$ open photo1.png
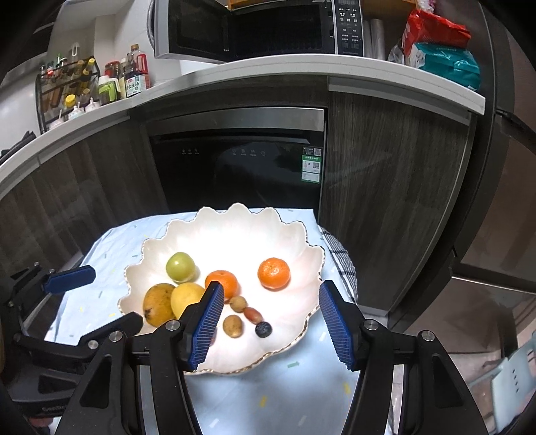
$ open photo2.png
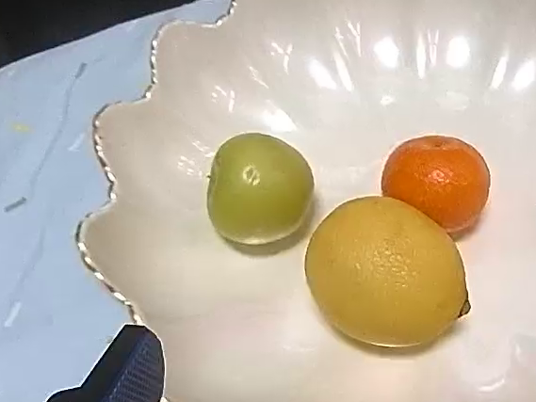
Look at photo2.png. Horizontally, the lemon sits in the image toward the right.
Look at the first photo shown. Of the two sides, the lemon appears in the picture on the left.
